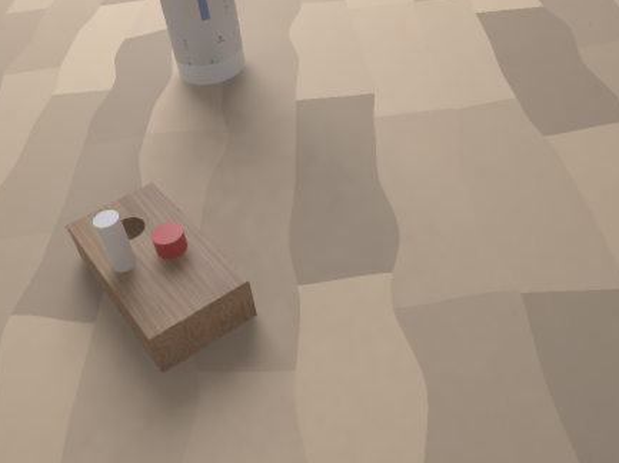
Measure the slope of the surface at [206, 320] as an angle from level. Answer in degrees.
90°
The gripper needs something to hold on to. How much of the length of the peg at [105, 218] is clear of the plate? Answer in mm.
28mm
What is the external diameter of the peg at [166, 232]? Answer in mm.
15mm
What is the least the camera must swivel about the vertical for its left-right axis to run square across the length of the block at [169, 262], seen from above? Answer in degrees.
33°
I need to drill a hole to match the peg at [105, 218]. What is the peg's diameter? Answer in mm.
12mm
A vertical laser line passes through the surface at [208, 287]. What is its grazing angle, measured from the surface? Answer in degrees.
90°
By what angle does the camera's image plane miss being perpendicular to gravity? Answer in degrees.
47°
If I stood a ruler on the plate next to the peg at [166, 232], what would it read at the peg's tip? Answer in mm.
10mm
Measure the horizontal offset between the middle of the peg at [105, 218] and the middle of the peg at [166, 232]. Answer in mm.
23mm
